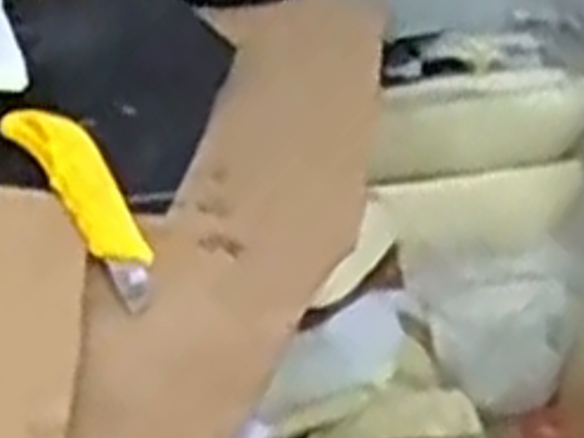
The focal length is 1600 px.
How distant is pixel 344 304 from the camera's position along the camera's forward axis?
138.0 cm

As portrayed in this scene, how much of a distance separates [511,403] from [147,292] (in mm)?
1006

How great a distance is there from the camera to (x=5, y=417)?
774 mm

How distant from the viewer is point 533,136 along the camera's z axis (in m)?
1.669

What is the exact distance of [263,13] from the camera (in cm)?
99.6

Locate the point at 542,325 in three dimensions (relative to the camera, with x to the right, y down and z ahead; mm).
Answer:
(269, 114, 1727)

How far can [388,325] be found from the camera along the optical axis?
144.4cm

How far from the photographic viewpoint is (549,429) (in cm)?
180.9

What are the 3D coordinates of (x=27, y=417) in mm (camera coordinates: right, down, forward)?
(-128, 96, 772)

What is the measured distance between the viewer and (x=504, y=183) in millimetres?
1620

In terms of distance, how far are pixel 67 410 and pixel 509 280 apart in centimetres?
96.0

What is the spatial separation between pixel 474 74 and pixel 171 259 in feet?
2.793

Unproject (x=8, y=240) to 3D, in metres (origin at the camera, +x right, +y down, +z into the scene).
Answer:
(-0.149, 0.011, 0.842)

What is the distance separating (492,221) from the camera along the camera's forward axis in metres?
1.645

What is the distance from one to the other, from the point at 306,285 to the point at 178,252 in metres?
0.073

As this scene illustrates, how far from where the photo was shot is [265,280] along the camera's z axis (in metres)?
0.867
